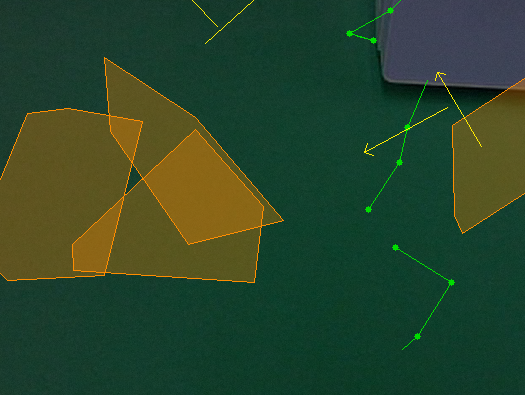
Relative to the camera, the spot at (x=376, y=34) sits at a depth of 22.8 inches.
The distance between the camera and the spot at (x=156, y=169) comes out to 19.6 inches.
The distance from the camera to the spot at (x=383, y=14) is 20.6 inches.
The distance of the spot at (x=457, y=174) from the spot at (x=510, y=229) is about 1.9 inches.
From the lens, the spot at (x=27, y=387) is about 15.8 inches away.
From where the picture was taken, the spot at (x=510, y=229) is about 18.1 inches away.
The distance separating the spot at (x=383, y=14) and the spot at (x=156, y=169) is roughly 6.8 inches.
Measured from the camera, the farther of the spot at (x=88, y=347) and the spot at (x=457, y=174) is the spot at (x=457, y=174).
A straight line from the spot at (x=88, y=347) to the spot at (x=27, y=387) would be 1.3 inches long.
